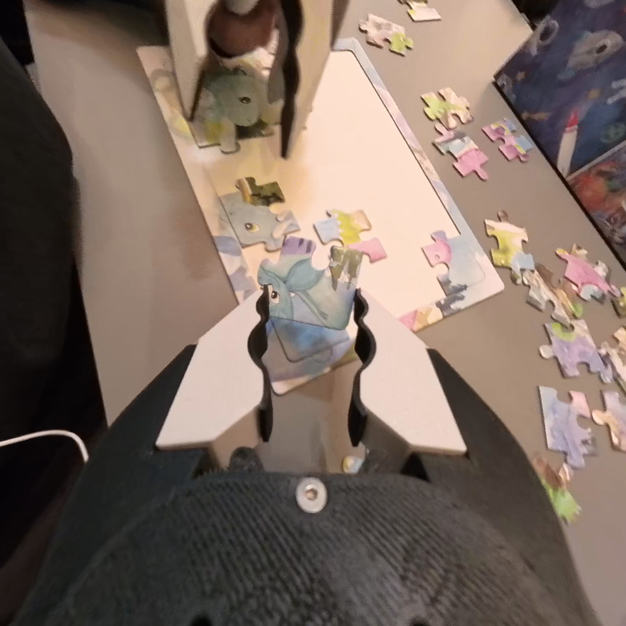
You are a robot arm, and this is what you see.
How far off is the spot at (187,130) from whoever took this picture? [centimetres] 20.7cm.
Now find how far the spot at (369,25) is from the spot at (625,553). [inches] 20.7in.
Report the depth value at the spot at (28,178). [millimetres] 138mm.
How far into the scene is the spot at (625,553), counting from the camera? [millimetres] 187mm.
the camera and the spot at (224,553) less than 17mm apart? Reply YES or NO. NO.
